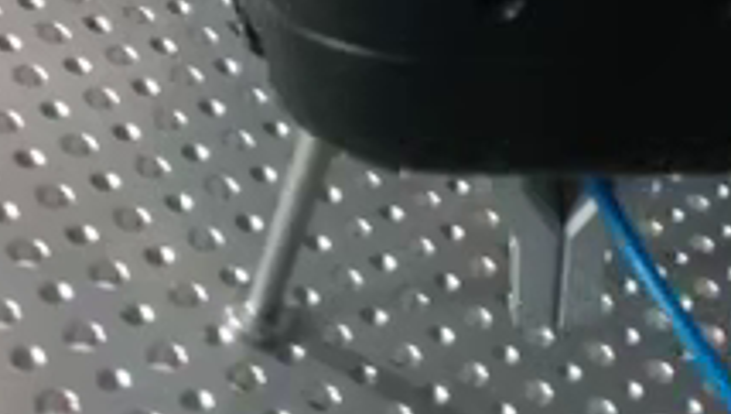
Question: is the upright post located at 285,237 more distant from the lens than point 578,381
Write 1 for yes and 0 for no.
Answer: 0

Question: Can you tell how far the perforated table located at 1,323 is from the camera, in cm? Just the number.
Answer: 26.6

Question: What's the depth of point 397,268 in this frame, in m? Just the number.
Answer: 0.308

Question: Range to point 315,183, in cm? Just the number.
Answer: 24.1

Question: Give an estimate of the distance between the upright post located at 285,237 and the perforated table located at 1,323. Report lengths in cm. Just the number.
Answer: 7.3

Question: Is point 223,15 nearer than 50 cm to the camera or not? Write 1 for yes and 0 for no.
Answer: 1

